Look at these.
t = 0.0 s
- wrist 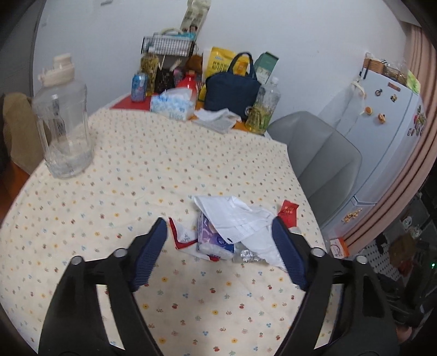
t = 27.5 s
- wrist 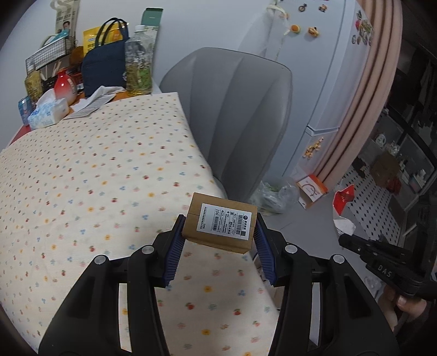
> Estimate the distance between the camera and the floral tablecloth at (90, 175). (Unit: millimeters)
The depth is 208 millimeters.
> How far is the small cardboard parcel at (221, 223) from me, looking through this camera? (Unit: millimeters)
It's about 101 millimeters away.
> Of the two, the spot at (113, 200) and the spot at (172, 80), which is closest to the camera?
Pretty sure it's the spot at (113, 200).
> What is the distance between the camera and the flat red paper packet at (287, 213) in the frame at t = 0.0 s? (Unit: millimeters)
330 millimeters from the camera.
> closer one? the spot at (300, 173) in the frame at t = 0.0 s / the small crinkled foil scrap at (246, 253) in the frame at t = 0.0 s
Looks like the small crinkled foil scrap at (246, 253) in the frame at t = 0.0 s.
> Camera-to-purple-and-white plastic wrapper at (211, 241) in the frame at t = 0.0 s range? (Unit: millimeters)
Roughly 213 millimeters from the viewpoint.
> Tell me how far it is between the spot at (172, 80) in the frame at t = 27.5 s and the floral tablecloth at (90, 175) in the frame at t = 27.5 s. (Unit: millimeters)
Straight line: 462 millimeters.
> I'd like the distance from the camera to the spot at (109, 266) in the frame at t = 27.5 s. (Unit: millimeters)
It's 61 millimeters away.
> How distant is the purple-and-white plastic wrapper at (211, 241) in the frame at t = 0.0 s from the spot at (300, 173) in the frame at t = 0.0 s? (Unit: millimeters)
approx 620 millimeters
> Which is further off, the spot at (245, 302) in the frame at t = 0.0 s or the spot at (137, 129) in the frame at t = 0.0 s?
The spot at (137, 129) in the frame at t = 0.0 s lies farther out.
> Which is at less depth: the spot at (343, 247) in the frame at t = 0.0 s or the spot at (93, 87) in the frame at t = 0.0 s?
The closer one is the spot at (93, 87) in the frame at t = 0.0 s.
